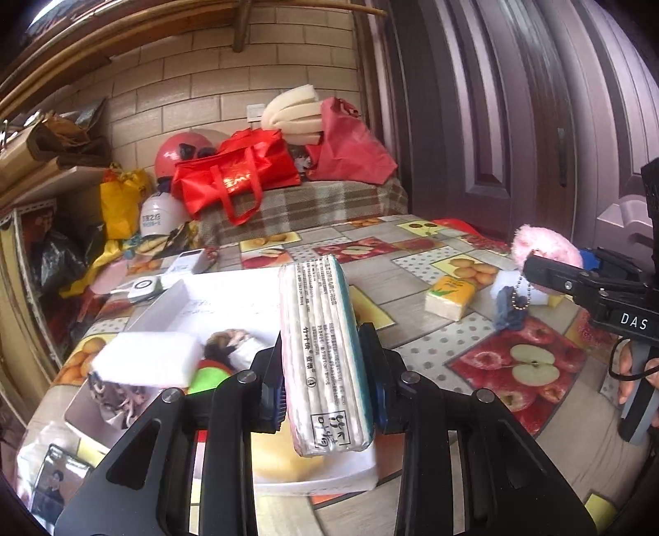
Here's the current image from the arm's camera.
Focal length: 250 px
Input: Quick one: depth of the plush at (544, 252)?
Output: around 12.5 cm
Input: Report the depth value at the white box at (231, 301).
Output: around 35.7 cm
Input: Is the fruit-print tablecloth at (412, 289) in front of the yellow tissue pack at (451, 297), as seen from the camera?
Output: no
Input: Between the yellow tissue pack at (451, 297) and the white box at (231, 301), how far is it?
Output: around 30.3 cm
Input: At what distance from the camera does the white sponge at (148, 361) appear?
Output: around 14.4 cm
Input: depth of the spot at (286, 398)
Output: around 7.3 cm
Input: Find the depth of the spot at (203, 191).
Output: around 67.3 cm
